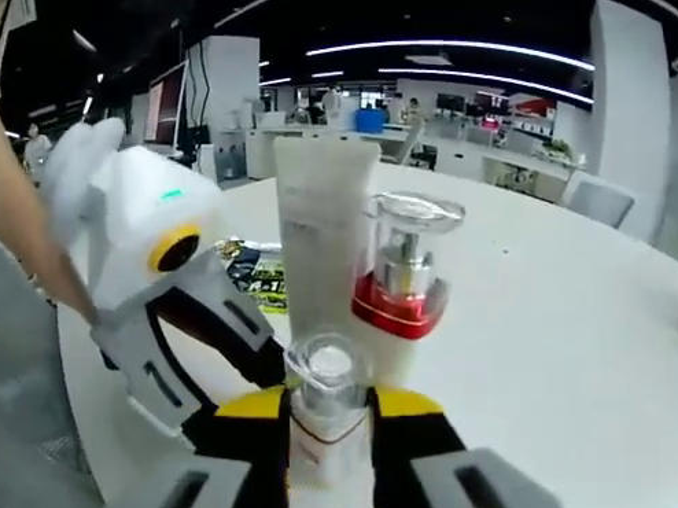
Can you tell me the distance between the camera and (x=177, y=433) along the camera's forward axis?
10.2 centimetres

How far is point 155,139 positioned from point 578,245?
45.60 inches

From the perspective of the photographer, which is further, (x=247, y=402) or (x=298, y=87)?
(x=298, y=87)

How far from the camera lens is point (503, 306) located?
1.025 ft

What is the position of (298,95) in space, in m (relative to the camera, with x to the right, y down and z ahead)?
(-0.807, -3.251, 5.233)

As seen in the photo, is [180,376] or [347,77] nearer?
[180,376]

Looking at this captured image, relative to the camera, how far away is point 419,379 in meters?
0.224

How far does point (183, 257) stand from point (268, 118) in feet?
13.052

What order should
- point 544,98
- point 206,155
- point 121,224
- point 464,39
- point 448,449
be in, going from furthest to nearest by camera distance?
1. point 544,98
2. point 464,39
3. point 206,155
4. point 121,224
5. point 448,449

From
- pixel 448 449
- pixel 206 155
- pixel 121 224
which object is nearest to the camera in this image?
pixel 448 449

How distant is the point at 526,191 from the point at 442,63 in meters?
2.899

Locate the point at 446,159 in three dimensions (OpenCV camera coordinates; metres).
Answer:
(0.883, -0.771, 2.160)

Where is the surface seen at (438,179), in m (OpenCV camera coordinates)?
(0.346, -0.261, 0.939)

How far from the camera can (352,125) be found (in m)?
2.909

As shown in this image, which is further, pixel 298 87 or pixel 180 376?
pixel 298 87

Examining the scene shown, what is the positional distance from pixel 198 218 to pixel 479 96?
17.235ft

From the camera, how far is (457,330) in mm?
279

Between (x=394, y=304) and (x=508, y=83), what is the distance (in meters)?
5.937

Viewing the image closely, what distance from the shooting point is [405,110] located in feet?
16.100

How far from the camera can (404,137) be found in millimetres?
2539

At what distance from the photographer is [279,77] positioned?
16.624 ft

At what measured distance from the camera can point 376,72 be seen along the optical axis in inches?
192.37

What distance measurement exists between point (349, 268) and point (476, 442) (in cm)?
16.9
